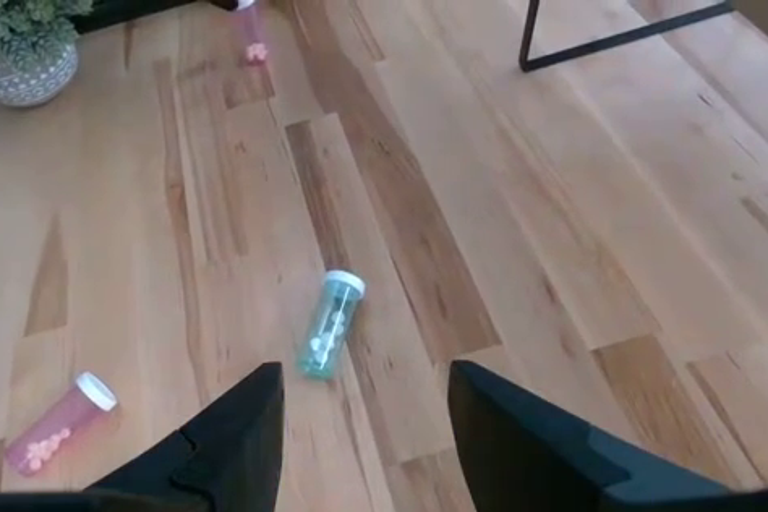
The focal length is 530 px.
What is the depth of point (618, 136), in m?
0.374
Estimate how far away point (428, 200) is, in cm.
37.0
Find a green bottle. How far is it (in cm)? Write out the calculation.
Position in the image: (329, 324)
Edge pixels: (313, 378), (348, 273)
Apparent size = √((348 − 313)² + (378 − 273)²) = 111 px
True size ≈ 6.6 cm
Distance = focal length × true size / apparent size = 530 × 6.6 / 111 = 31.5 cm
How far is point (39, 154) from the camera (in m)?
0.454
